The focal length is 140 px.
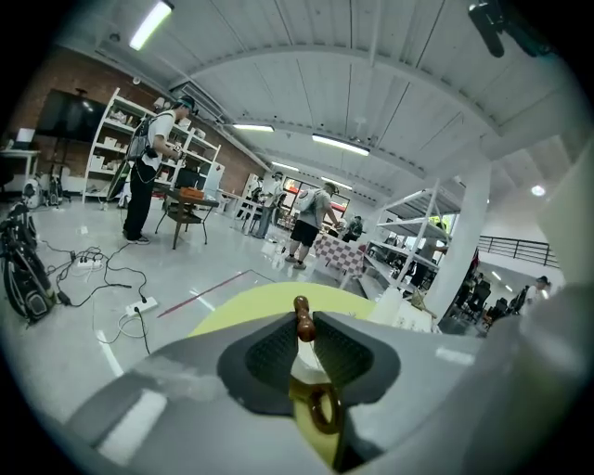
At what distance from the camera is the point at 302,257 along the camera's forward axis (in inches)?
96.05

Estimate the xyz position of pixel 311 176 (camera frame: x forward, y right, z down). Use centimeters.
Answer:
(459.8, 40.0, -217.6)

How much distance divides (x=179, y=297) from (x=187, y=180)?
321.1 centimetres

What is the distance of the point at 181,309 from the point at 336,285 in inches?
87.48

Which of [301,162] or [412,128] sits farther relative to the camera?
[301,162]

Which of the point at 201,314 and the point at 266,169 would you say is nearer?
the point at 201,314

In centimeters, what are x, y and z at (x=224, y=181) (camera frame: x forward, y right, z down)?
(424.8, -258.2, -198.8)

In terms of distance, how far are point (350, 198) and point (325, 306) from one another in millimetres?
4736

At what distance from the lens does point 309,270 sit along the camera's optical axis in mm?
2516

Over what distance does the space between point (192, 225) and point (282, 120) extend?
3.00m

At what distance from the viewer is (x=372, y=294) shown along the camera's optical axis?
2061 millimetres

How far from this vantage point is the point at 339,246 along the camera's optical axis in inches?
73.86

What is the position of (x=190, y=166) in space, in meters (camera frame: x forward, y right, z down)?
(2.957, -2.931, -1.966)

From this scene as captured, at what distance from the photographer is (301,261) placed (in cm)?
246.1

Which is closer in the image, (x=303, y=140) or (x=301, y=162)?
(x=303, y=140)

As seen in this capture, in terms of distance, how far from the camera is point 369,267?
327.4 cm

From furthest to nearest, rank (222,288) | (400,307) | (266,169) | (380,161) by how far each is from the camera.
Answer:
(266,169)
(380,161)
(222,288)
(400,307)

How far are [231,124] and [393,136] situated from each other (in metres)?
3.71

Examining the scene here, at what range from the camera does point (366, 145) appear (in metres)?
2.39

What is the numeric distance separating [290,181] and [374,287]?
4.14 metres

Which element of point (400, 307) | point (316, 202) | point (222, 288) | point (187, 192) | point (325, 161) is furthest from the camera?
point (325, 161)

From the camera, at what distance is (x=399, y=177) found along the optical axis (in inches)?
113.00

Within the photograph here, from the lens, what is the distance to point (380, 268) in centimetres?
201.5
